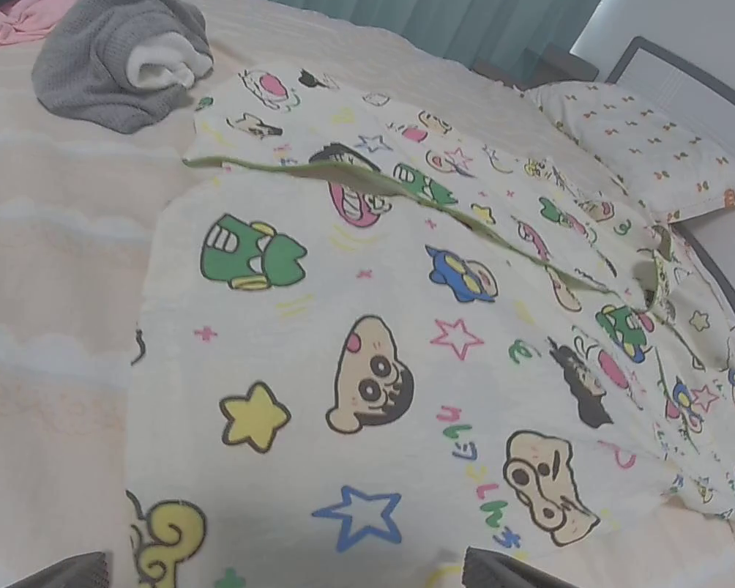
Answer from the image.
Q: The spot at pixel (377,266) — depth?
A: 19.2 centimeters
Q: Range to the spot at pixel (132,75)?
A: 21.8 centimeters
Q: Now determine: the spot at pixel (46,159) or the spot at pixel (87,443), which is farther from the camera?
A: The spot at pixel (46,159)
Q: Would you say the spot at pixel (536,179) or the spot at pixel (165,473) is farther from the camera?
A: The spot at pixel (536,179)
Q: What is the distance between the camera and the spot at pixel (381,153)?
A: 28.2 centimeters
